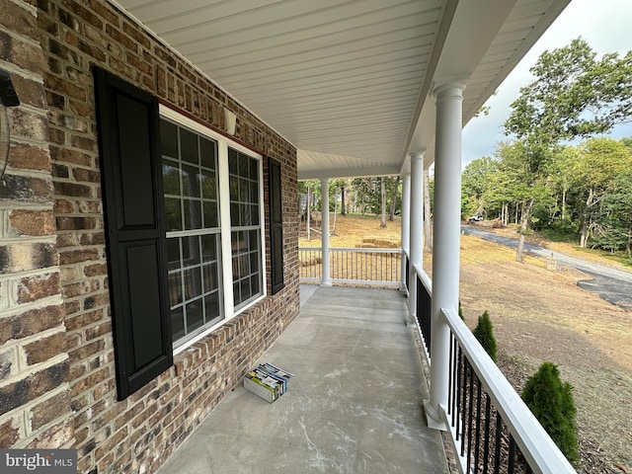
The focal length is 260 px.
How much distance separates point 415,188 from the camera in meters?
4.07

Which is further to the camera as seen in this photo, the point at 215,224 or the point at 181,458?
the point at 215,224

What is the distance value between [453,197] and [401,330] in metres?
2.67

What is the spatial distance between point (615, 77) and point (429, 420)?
42.4 feet

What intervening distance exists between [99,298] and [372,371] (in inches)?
103

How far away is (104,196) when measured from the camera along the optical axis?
136 centimetres

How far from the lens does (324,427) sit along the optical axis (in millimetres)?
2123

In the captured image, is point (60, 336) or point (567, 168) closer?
point (60, 336)

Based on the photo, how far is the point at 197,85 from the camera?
2090 mm

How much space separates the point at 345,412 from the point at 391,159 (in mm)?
4446

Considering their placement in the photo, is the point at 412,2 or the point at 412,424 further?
the point at 412,424

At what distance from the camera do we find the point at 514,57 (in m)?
1.62

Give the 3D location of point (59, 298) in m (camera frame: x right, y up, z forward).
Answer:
(-0.84, -0.20, 0.86)

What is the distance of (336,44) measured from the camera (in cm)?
170

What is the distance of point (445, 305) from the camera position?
206 cm

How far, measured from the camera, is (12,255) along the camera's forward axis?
737 mm

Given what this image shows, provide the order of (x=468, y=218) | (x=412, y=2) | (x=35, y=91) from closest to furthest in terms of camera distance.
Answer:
1. (x=35, y=91)
2. (x=412, y=2)
3. (x=468, y=218)

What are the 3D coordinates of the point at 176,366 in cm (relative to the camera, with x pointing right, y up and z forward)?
(-101, -94, 190)

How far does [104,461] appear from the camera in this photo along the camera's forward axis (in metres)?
1.41

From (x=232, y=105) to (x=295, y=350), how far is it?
293cm

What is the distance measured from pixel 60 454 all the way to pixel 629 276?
1392cm

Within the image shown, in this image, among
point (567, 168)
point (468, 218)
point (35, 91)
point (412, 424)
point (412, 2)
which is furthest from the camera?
point (468, 218)

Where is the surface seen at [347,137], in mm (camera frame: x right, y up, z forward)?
(443, 1413, 3727)
